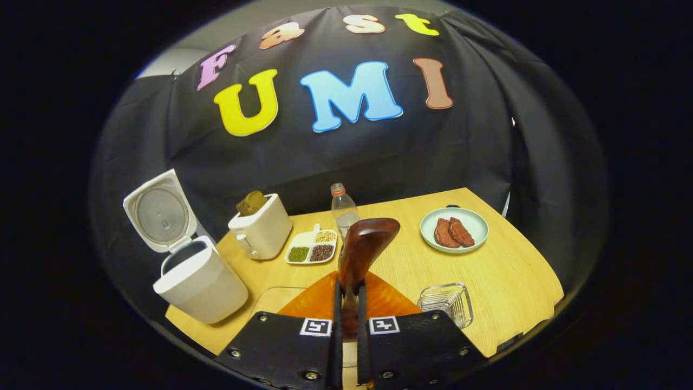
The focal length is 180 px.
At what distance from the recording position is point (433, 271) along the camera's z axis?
340 millimetres

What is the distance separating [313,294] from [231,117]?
854 mm

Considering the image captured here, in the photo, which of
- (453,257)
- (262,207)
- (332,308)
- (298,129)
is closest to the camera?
(332,308)

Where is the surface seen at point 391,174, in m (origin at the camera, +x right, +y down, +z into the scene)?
(0.189, -0.114, 0.734)

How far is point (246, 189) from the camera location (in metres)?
0.75

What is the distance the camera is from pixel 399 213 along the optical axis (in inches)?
24.43

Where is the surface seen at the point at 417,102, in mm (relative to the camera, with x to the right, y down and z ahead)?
(289, -450, 585)

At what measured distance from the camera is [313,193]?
2.523 feet

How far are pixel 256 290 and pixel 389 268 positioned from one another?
373mm

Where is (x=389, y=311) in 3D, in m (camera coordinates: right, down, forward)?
(0.023, 0.072, 0.076)

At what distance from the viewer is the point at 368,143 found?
674 mm

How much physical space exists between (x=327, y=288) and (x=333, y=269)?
1.149ft

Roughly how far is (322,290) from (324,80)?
0.76m

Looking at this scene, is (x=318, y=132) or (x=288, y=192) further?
(x=288, y=192)

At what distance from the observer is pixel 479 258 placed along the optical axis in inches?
12.33

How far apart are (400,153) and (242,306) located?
2.723ft

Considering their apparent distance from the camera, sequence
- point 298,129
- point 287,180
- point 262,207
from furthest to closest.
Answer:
point 287,180
point 298,129
point 262,207

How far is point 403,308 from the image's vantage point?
0.255 ft

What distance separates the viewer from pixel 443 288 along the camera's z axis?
28.3 cm

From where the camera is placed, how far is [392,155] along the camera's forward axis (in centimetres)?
69.7

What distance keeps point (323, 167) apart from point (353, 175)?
132 mm

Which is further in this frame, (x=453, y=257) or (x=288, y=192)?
(x=288, y=192)
